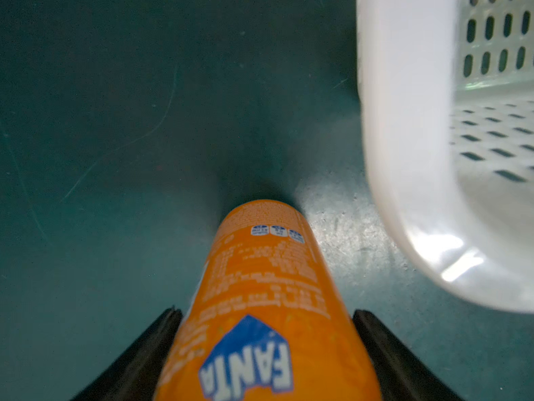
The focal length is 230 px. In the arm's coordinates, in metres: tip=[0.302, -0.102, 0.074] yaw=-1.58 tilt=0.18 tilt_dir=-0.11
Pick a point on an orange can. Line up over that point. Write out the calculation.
Orange can: at (267, 342)
Where the gripper would land: (266, 244)
Gap right in the image: about -0.001 m
Gap up in the image: about 0.026 m (as if seen from straight overhead; perspective puts the point's pixel below the landing spot)
Image right, in the arm's axes = (cos(yaw), sin(yaw)) = (cos(-1.58), sin(-1.58)) = (-0.009, -1.000)
Image up, in the arm's axes = (-sin(yaw), cos(yaw)) = (1.000, -0.009)
Move = gap right * image right + gap up * image up = -0.001 * (-0.009, -1.000) + 0.026 * (1.000, -0.009) = (0.026, 0.001) m
New position = tip + move = (0.302, -0.102) + (0.026, 0.001) = (0.328, -0.101) m
Length of the move = sqrt(0.026^2 + 0.001^2) = 0.026 m
Lined up to begin with (within 0.02 m)? 0.026 >= 0.02, so no
